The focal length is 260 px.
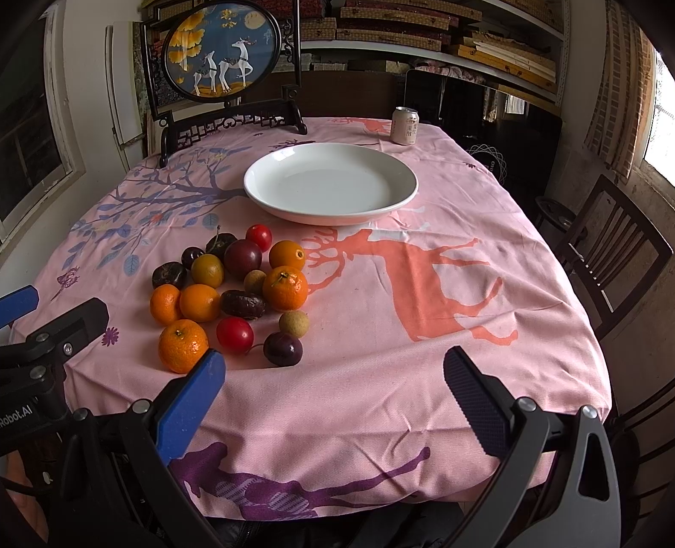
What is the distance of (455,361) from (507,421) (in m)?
0.040

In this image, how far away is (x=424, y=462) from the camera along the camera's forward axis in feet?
0.461

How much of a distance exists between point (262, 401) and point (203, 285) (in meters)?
0.120

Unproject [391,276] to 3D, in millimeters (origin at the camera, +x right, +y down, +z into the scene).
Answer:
(56, 3, 269)

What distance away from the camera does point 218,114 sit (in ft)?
1.766

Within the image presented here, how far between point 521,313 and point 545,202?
1.334m

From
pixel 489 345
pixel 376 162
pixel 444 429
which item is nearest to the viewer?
pixel 444 429

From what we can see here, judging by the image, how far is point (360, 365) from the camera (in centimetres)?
19.0

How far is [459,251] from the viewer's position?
29.6 cm

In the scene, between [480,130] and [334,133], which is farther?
[480,130]

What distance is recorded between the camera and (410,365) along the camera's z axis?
0.188 m

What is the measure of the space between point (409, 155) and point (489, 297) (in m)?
0.359

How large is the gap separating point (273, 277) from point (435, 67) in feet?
4.780

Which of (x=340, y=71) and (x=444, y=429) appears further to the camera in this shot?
(x=340, y=71)

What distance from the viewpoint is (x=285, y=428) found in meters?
0.154

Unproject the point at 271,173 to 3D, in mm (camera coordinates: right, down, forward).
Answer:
(-108, -164, 398)

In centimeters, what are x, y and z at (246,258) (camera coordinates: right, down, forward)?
(-8.8, -1.5, 24.5)

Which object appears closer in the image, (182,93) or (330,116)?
(182,93)

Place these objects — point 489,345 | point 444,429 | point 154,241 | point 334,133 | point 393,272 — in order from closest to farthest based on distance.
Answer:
1. point 444,429
2. point 489,345
3. point 393,272
4. point 154,241
5. point 334,133

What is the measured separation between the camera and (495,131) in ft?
3.485

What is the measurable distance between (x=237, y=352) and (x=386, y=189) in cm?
31.5

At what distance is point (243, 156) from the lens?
48.3cm

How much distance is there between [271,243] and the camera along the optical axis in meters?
0.284
